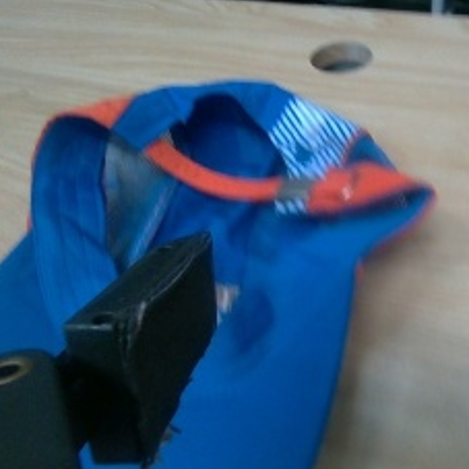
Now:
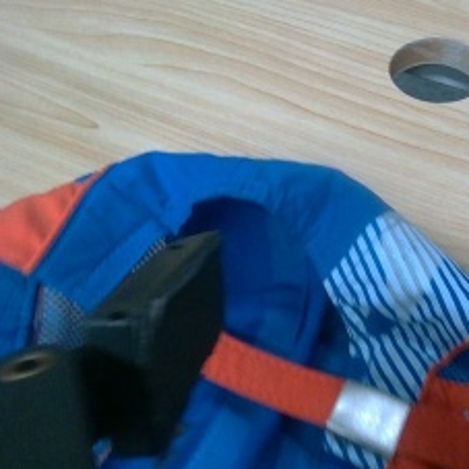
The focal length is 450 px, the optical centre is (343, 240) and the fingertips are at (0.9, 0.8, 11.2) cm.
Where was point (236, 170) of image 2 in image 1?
[217, 86]
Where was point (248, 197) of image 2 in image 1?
[226, 91]
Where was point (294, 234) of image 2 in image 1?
[252, 113]
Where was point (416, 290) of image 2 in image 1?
[318, 127]
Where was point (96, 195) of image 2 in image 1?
[140, 100]
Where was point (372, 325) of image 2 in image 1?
[299, 156]
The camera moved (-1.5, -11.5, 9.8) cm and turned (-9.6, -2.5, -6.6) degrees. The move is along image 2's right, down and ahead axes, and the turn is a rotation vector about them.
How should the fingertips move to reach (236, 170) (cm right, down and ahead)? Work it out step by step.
Match in image 1: (217, 86)
Lens distortion: small
Without the rotation = (217, 86) rotated by (9.6, 2.5, 6.6) degrees = (253, -16)
Parallax in y = -16 - 170 = -186 px
Pixels from centre = -16 - 240 = -256 px
Depth = (focal length * move down - pixels from centre * move ahead) / parallax = (450 * (-11.5) - (-256) * 9.8) / (-186) = (-5175 - (-2508.8)) / (-186) = -2666.2 / (-186) = 14.3 cm
Right of the camera = (x - centre x) * depth / focal length = (236 - 343) * 14.3 / 450 = -3.4 cm
Down from the camera = (y - centre y) * depth / focal length = (170 - 240) * 14.3 / 450 = -2.2 cm
From the fingertips = (right, down, depth) - fingertips = (-3.4, -2.2, 14.3) - (0.9, 0.8, 11.2) = (-4.3, -3.0, 3.1) cm
Would closing now pinch that exact spot? no
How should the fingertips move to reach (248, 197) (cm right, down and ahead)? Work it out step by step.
Match in image 1: (226, 91)
Lens distortion: small
Without the rotation = (226, 91) rotated by (9.6, 2.5, 6.6) degrees = (262, -9)
Parallax in y = -9 - 197 = -206 px
Pixels from centre = -9 - 240 = -249 px
Depth = (focal length * move down - pixels from centre * move ahead) / parallax = (450 * (-11.5) - (-249) * 9.8) / (-206) = (-5175 - (-2440.2)) / (-206) = -2734.8 / (-206) = 13.3 cm
Right of the camera = (x - centre x) * depth / focal length = (248 - 343) * 13.3 / 450 = -2.8 cm
Down from the camera = (y - centre y) * depth / focal length = (197 - 240) * 13.3 / 450 = -1.3 cm
From the fingertips = (right, down, depth) - fingertips = (-2.8, -1.3, 13.3) - (0.9, 0.8, 11.2) = (-3.7, -2.1, 2.1) cm
Would closing now pinch that exact spot? no
